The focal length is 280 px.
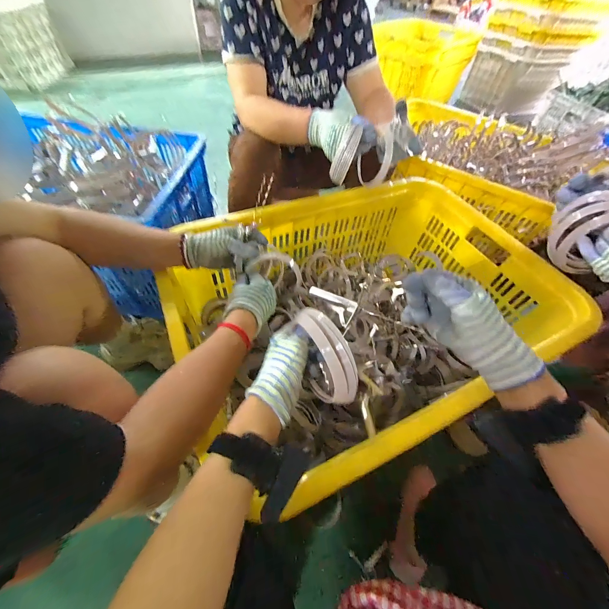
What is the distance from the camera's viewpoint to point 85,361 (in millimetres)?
319

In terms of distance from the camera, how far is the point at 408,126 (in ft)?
2.13

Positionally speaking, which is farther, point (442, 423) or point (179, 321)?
point (179, 321)

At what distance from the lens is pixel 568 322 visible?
0.64 metres

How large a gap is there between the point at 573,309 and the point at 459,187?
20.71 inches

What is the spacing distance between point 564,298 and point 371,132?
0.57m

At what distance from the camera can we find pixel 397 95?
218.2 cm

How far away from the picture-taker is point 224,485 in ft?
0.85

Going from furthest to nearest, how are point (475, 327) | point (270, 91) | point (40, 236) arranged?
point (270, 91) > point (40, 236) > point (475, 327)

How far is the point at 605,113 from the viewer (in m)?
1.57

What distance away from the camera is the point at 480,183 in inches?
35.92

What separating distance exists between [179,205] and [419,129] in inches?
46.65

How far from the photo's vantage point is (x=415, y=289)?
1.133ft

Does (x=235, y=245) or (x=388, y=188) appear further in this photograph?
(x=388, y=188)

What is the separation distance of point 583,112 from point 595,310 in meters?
1.85

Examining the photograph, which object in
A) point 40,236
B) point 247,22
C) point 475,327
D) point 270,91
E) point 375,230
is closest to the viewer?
point 475,327

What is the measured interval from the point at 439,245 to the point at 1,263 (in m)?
1.00

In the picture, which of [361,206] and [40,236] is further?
[361,206]

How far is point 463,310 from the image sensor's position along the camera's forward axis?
0.30m

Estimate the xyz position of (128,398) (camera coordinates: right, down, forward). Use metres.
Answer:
(-0.228, 0.123, 0.358)

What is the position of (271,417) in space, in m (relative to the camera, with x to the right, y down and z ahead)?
(-0.035, 0.122, 0.296)

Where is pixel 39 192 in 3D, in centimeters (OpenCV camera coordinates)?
(-72.2, -30.3, 75.8)

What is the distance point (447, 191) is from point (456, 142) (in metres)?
0.48
